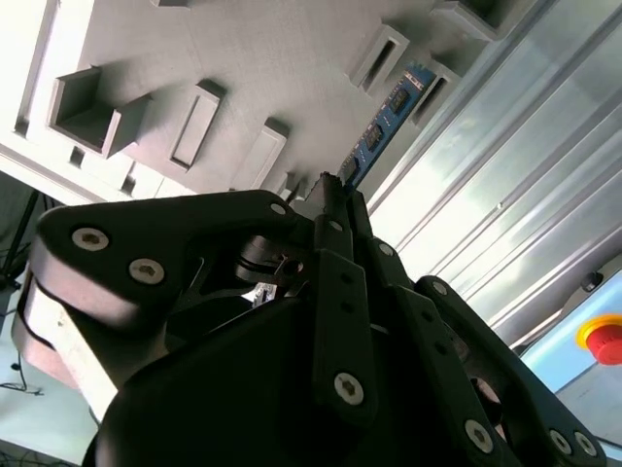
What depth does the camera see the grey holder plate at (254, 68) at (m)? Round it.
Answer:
0.23 metres
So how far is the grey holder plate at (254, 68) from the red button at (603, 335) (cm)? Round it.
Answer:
30 centimetres
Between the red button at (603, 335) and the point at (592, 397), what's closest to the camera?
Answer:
the red button at (603, 335)
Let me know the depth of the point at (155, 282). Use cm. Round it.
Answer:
7 centimetres
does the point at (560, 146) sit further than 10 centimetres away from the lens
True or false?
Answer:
true
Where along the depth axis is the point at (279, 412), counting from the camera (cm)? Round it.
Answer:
6 centimetres
